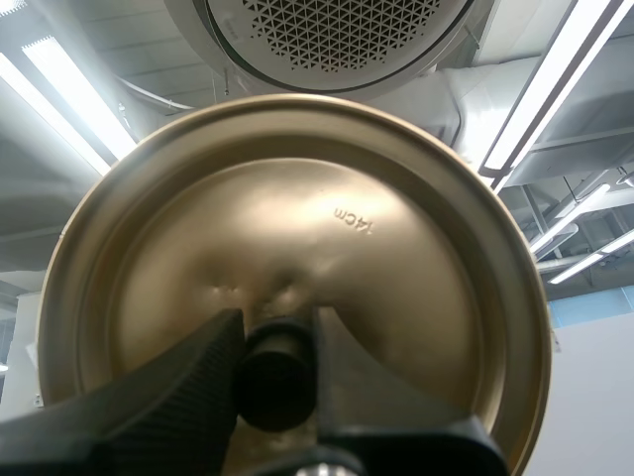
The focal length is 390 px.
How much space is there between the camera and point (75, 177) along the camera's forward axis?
1964mm

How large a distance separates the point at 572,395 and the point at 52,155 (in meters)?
2.157

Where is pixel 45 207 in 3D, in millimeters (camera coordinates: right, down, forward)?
(-1560, -163, 2132)

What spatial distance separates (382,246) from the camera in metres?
0.148

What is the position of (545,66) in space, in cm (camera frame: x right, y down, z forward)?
(83.7, -64.3, 144.3)

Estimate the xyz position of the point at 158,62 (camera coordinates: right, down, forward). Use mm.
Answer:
(-863, -904, 1984)

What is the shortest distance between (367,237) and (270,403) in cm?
6.9

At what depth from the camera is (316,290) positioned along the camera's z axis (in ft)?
0.483

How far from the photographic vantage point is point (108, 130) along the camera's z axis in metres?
1.479

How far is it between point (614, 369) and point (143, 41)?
2.183m

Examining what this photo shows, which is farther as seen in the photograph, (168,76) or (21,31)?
(168,76)

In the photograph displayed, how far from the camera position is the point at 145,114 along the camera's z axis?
1.989 m

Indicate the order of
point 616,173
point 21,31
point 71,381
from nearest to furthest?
point 71,381 < point 21,31 < point 616,173

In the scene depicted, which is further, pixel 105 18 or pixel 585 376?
pixel 105 18

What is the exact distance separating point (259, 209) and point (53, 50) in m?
1.453

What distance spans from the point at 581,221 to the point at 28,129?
4709 millimetres

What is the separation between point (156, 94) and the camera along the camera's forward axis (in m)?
2.150

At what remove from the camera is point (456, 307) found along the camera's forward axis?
0.481ft

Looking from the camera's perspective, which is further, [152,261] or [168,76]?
[168,76]

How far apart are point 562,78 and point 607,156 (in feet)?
4.561

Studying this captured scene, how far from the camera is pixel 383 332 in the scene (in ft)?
0.480

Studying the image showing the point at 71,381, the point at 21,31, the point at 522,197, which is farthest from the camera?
the point at 522,197

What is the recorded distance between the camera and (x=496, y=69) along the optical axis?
6.794 ft
